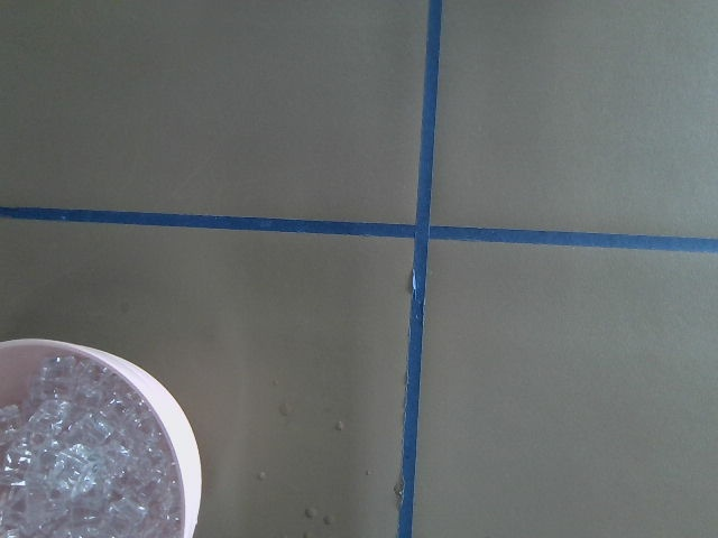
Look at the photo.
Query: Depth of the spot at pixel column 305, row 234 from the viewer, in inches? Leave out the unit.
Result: 15.9
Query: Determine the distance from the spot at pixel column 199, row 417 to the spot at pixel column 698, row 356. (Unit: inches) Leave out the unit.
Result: 14.7
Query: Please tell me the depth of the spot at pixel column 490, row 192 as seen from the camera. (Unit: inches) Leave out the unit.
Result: 15.5
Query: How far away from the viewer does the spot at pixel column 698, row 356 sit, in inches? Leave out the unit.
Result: 14.7
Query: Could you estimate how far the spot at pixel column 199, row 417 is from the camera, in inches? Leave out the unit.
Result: 15.9
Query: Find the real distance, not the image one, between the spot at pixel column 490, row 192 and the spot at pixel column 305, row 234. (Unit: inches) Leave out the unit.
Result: 5.7
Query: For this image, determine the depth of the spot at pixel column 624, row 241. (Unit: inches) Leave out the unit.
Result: 15.1
